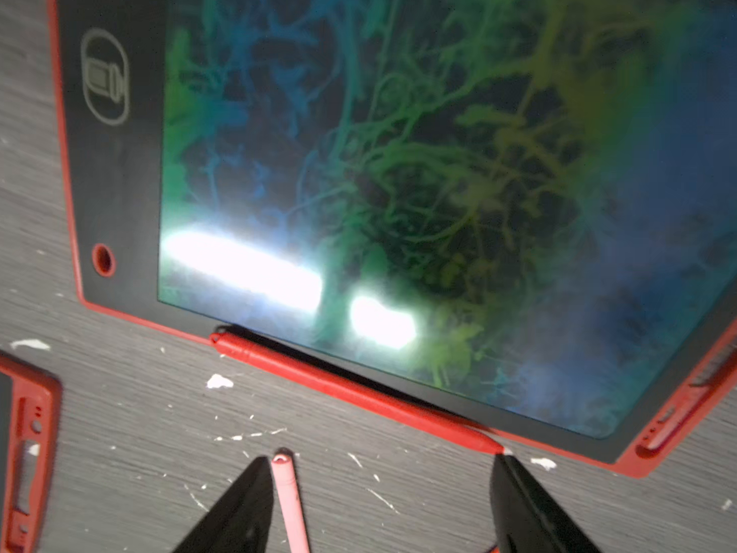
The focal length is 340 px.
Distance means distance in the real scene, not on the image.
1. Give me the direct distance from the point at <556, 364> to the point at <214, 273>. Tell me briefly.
Approximately 0.118 meters.
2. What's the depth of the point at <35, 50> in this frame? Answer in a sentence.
The camera is 0.100 meters from the point at <35, 50>.
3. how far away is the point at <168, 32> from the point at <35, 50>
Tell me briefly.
approx 0.042 meters
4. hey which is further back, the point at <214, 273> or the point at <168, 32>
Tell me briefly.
The point at <214, 273>.
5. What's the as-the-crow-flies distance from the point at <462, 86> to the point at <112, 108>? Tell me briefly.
Estimated: 0.096 meters.
